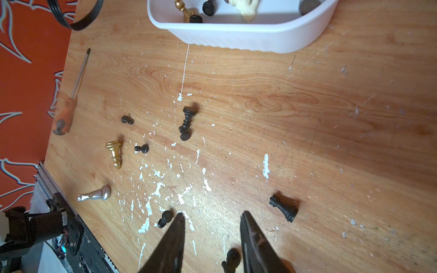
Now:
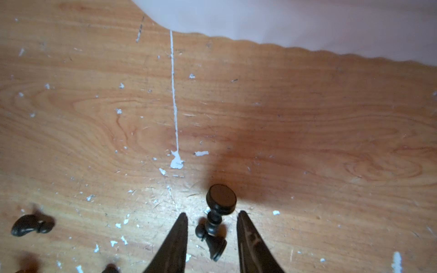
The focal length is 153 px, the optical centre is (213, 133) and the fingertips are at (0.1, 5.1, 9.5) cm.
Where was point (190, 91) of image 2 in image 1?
[190, 67]
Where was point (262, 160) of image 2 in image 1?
[211, 98]
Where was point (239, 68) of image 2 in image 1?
[209, 57]
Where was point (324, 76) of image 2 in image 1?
[241, 60]
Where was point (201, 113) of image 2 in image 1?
[192, 77]
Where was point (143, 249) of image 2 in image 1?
[159, 138]
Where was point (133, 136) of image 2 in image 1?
[167, 86]
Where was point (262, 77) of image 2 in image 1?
[217, 61]
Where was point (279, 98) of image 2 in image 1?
[222, 70]
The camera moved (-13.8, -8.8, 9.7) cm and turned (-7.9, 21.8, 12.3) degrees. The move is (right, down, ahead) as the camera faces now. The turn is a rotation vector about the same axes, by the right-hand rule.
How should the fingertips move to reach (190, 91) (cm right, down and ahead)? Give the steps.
Match in image 1: (190, 67)
Lens distortion: small
Corrected for the turn = (190, 67) rotated by (7.9, -21.8, -12.3) degrees = (98, 41)
Shift in x = 98 - 190 = -92 px
Pixels from centre = 98 - 213 = -115 px
Depth = (focal length × move right - pixels from centre × move ahead) / shift = (153 × (-13.8) - (-115) × 9.7) / (-92) = (-2111.4 - (-1115.5)) / (-92) = -995.9 / (-92) = 10.8 cm
Right of the camera ≈ -1.7 cm
Down from the camera ≈ -2.8 cm
Offset = (right, down, depth) - fingertips = (-1.7, -2.8, 10.8) - (0.1, 5.1, 9.5) = (-1.8, -7.9, 1.3) cm
Is that point where the fingertips would close? no
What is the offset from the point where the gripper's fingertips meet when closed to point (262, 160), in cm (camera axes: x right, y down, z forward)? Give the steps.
Match in image 1: (211, 98)
Lens distortion: small
Corrected for the turn = (211, 98) rotated by (7.9, -21.8, -12.3) degrees = (137, 79)
Shift in x = 137 - 262 = -125 px
Pixels from centre = 137 - 213 = -76 px
Depth = (focal length × move right - pixels from centre × move ahead) / shift = (153 × (-13.8) - (-76) × 9.7) / (-125) = (-2111.4 - (-737.2)) / (-125) = -1374.2 / (-125) = 11.0 cm
Right of the camera = (x - centre x) × depth / focal length = (262 - 213) × 11.0 / 153 = 3.5 cm
Down from the camera = (y - centre y) × depth / focal length = (160 - 133) × 11.0 / 153 = 1.9 cm
Offset = (right, down, depth) - fingertips = (3.5, 1.9, 11.0) - (0.1, 5.1, 9.5) = (3.4, -3.2, 1.5) cm
Is that point where the fingertips would close? no
